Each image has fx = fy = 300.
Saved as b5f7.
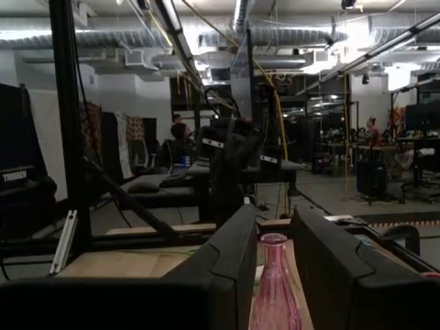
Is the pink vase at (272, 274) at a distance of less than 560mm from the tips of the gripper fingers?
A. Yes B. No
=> A
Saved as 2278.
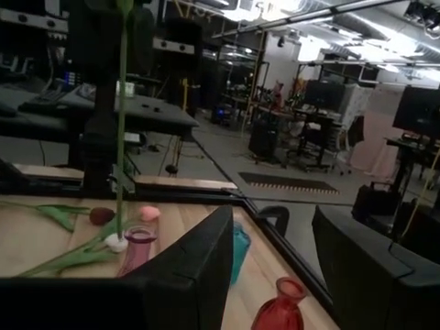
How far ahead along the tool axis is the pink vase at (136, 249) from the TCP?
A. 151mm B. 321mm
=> A
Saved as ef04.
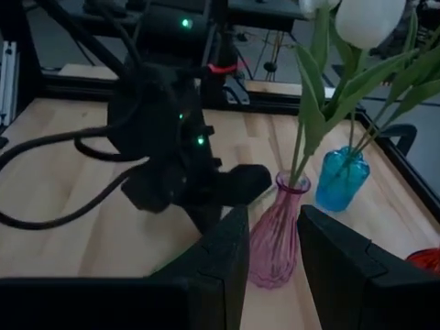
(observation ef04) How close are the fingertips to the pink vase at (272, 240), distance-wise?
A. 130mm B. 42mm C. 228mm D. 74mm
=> C
